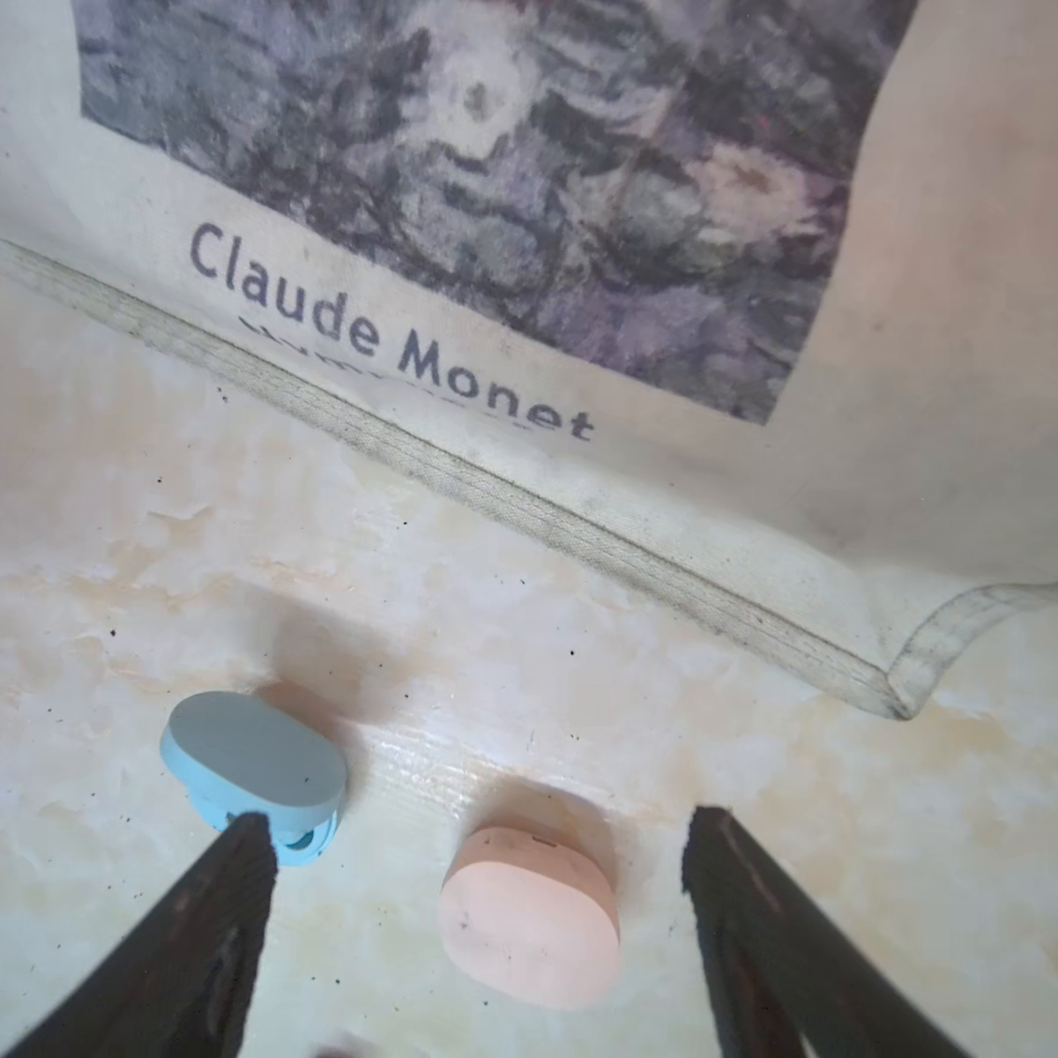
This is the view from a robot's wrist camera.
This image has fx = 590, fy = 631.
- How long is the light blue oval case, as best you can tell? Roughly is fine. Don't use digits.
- six centimetres
